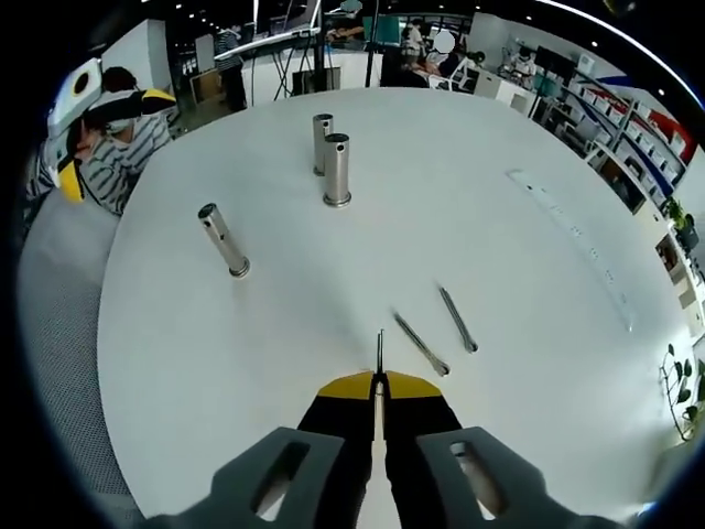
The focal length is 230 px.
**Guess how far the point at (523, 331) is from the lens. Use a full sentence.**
Relative to the camera, the point at (523, 331) sits at a depth of 0.151 m.

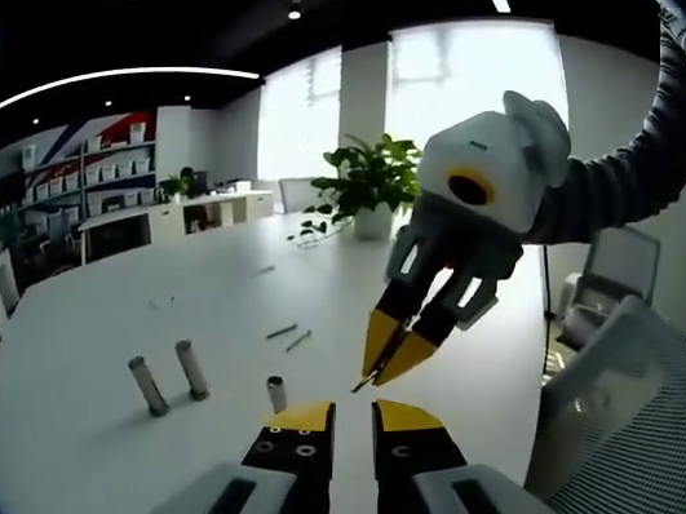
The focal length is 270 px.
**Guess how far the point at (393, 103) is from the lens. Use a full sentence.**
Relative to the camera, the point at (393, 103) sits at a depth of 2.554 m.

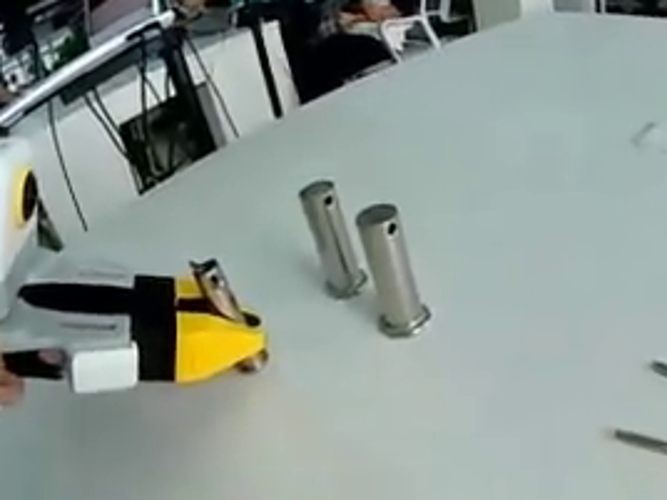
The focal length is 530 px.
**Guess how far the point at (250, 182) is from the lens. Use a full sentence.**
Relative to the camera, the point at (250, 182) sits at a depth of 0.500 m.

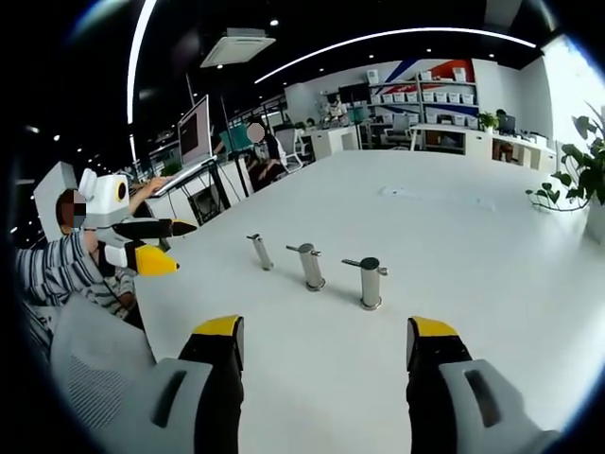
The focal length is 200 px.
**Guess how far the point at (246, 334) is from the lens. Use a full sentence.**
Relative to the camera, the point at (246, 334) sits at a depth of 0.211 m.

